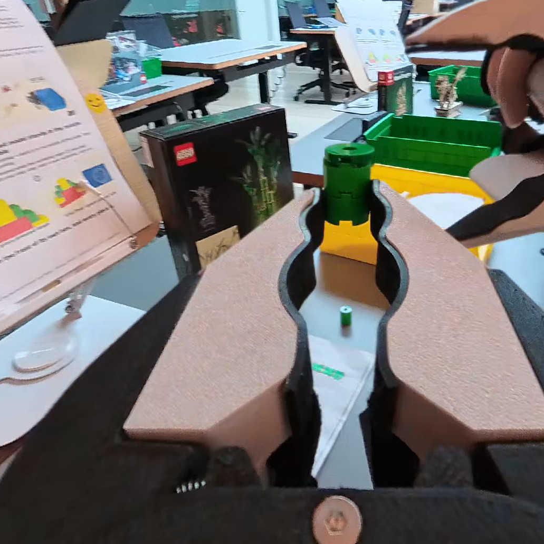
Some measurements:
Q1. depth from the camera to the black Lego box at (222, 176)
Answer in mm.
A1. 576 mm

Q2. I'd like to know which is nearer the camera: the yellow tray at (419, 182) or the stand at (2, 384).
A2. The stand

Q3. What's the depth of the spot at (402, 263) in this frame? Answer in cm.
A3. 9.3 cm

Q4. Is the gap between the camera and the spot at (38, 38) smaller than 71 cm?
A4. Yes

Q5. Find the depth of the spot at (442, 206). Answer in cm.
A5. 68.8 cm

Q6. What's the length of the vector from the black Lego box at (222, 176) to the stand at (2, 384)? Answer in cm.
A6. 35.9 cm

